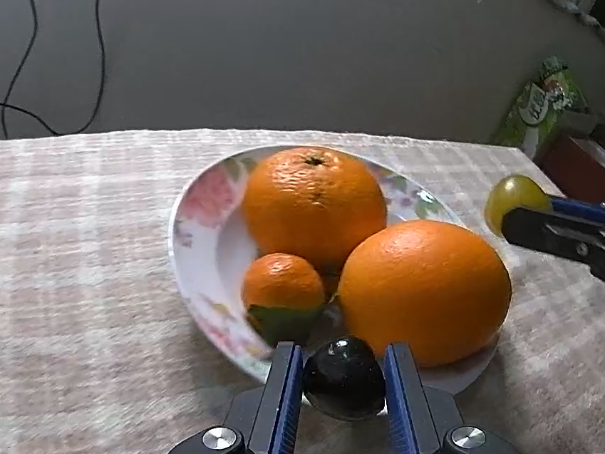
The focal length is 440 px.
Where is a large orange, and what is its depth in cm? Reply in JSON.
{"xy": [425, 284], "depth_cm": 16.9}
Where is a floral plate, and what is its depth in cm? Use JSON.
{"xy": [211, 246], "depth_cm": 20.9}
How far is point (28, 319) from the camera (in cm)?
16.6
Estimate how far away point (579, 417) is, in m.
0.23
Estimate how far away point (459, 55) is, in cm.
73.1
